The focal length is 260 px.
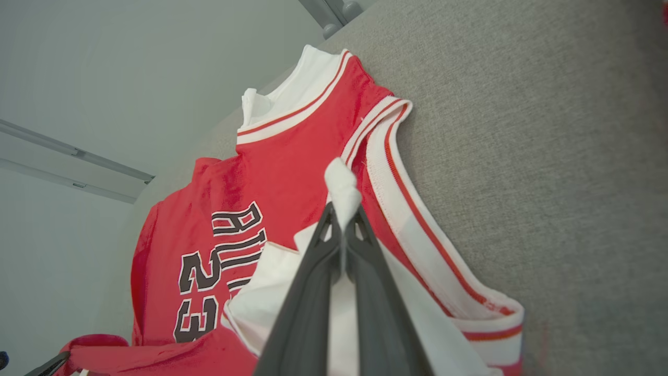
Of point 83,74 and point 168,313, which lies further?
point 83,74

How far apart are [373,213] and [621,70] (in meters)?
0.132

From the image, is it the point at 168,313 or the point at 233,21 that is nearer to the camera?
the point at 168,313

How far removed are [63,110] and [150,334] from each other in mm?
837

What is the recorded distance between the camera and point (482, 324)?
0.342ft

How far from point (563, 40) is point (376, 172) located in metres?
0.118

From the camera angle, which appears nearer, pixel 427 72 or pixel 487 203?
pixel 487 203

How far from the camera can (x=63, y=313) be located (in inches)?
27.42

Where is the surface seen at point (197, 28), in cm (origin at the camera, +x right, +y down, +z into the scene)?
(-30.2, -34.7, 55.6)

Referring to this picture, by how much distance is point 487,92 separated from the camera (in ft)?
0.470

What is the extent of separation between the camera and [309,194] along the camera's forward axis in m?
0.193

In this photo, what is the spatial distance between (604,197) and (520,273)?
44mm

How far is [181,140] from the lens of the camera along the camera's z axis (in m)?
0.879

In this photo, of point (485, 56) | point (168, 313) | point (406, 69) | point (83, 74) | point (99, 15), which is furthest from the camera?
point (83, 74)

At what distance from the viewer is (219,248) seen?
231 millimetres

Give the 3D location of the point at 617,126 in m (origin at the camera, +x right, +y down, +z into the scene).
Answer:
(0.119, -0.025, 0.103)

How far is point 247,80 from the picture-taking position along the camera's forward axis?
0.680 m

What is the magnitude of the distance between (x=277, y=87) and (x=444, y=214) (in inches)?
9.92

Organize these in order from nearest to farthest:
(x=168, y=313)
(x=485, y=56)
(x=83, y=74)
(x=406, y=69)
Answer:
(x=485, y=56)
(x=406, y=69)
(x=168, y=313)
(x=83, y=74)

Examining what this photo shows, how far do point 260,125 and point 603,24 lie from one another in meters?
0.246

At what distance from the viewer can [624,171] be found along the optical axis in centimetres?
9.7

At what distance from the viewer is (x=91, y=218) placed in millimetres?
861

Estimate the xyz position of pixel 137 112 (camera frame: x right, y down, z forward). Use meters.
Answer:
(-0.592, -0.221, 0.756)
